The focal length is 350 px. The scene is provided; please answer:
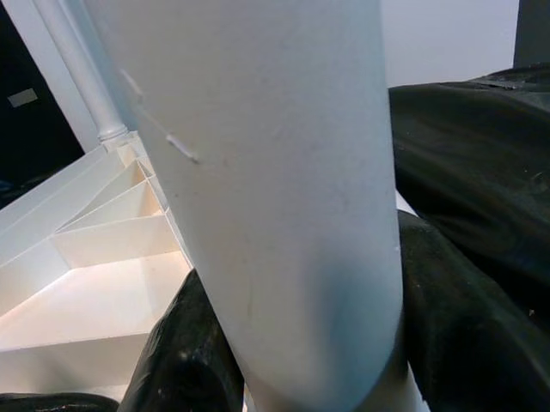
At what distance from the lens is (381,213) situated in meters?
0.056

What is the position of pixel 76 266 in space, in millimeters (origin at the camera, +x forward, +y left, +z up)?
(321, 182, -61)

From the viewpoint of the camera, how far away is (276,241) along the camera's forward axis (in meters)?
0.053

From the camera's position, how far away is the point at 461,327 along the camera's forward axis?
0.054m

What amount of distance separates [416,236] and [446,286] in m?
0.013

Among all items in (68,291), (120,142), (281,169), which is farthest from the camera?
(120,142)

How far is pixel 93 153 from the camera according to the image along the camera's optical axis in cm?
54.9

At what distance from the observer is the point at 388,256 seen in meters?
0.058

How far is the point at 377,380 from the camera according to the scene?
6.2 centimetres

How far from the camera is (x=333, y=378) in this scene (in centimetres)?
6.0

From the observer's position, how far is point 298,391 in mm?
62

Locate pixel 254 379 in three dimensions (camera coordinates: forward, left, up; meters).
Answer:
(0.064, 0.003, -0.033)

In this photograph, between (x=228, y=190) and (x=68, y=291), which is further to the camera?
(x=68, y=291)

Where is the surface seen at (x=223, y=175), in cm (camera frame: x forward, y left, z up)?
(5.1, 0.7, 0.4)

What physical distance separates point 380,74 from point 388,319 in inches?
1.61

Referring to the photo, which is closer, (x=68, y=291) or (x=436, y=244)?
(x=436, y=244)

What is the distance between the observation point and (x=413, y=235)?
0.224 ft

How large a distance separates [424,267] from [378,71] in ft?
0.113

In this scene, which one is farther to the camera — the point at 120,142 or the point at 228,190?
the point at 120,142

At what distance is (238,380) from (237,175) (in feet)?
0.130

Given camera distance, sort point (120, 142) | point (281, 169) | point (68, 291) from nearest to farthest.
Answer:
point (281, 169), point (68, 291), point (120, 142)

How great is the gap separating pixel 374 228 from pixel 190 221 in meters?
0.029

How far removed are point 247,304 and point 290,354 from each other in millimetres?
12
